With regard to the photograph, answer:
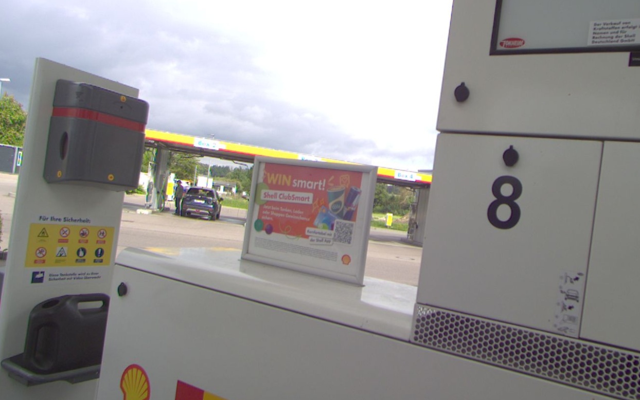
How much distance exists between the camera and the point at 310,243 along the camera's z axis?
69.5 feet

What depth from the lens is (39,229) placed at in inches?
572

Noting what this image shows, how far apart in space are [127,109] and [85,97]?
0.64ft

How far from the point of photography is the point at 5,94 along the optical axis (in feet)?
172

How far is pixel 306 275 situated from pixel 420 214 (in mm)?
17886

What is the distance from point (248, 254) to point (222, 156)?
13.3 meters

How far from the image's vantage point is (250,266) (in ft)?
41.7

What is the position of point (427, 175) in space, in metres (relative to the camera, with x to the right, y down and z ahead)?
(5.59, -1.20, 25.66)

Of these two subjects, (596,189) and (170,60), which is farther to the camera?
(596,189)

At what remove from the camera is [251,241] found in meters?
18.2

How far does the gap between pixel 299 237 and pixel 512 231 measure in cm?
1059

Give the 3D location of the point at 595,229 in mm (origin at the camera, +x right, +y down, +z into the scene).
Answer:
(14751, 1510, 25767)

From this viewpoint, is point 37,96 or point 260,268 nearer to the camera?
point 37,96

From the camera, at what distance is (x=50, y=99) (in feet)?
6.85

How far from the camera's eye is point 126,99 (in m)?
2.33

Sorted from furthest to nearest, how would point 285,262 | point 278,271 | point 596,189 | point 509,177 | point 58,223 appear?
point 509,177 > point 596,189 > point 58,223 > point 285,262 > point 278,271

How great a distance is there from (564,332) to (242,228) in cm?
1679

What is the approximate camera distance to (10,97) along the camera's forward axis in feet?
172

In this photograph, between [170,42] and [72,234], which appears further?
[72,234]

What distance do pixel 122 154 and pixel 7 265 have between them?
23.7 feet

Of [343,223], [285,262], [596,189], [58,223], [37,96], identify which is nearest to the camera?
[37,96]

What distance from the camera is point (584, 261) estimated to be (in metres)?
26.1

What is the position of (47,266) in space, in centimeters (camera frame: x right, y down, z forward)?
(-425, 101, 848)
